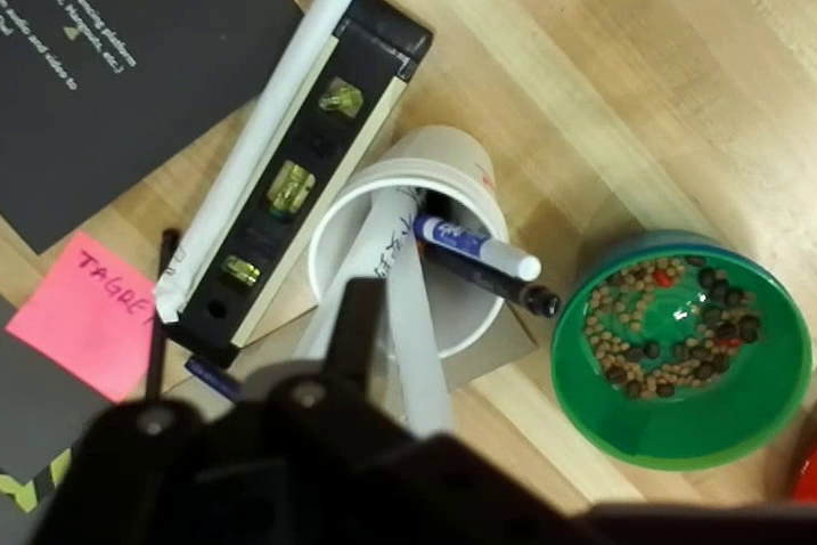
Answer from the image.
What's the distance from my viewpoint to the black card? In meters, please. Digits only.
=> 0.383
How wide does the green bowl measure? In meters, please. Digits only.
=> 0.117
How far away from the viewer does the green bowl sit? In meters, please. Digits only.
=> 0.429
